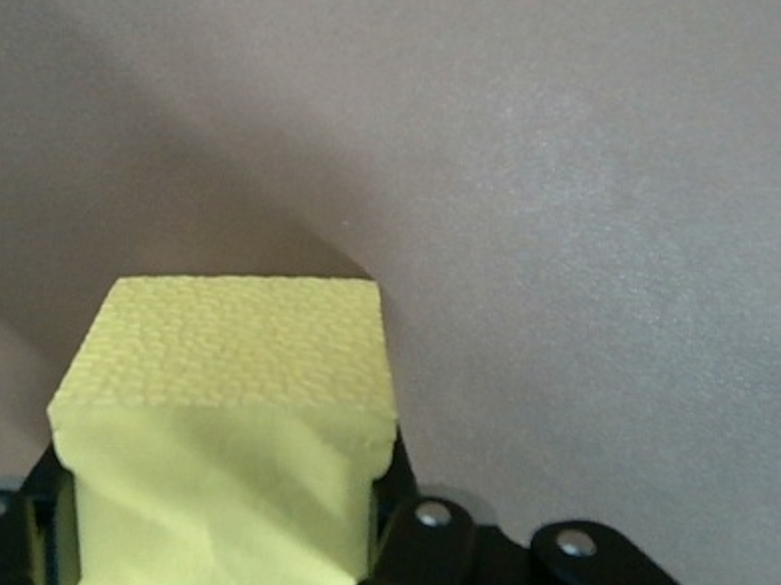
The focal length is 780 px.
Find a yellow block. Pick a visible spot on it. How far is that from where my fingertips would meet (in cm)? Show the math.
Where the fingertips would meet: pixel (233, 470), depth ≈ 16.4 cm
Yellow block: pixel (225, 409), depth ≈ 12.2 cm
Ahead = object depth - fingertip depth = 12.2 - 16.4 = -4.2 cm
Right of the fingertips ≈ 0.1 cm
Down from the fingertips ≈ -2.6 cm
Total distance = √(ahead² + right² + down²) = √((-4.2)² + 0.1² + (-2.6)²) = 4.9 cm
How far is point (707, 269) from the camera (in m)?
0.175
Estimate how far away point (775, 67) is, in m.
0.164
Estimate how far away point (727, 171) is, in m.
0.170
